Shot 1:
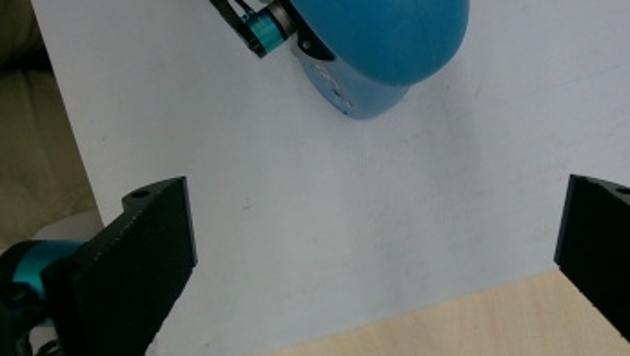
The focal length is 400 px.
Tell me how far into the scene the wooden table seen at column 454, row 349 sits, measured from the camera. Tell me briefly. Around 11.3 inches.
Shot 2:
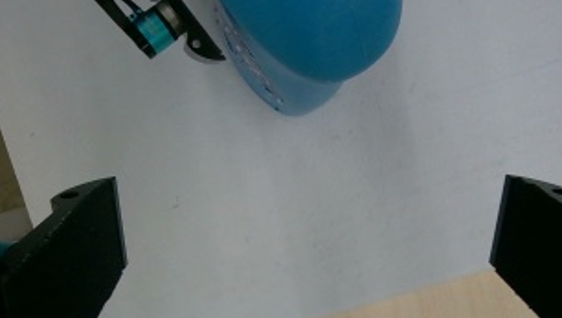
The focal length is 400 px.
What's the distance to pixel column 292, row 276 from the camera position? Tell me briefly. Looks like 10.6 inches.
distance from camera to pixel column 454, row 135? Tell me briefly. I'd estimate 10.7 inches.
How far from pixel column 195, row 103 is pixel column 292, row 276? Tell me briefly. My estimate is 5.3 inches.
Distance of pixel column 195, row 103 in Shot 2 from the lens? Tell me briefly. The camera is 10.5 inches from pixel column 195, row 103 in Shot 2.
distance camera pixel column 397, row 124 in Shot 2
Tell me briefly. Pixel column 397, row 124 in Shot 2 sits about 10.6 inches away.
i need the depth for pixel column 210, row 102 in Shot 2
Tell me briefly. 10.5 inches, roughly.
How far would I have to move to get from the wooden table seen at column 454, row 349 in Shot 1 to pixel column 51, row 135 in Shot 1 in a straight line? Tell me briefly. Looks like 16.8 inches.
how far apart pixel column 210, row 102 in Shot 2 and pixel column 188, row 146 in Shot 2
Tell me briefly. Around 1.3 inches.
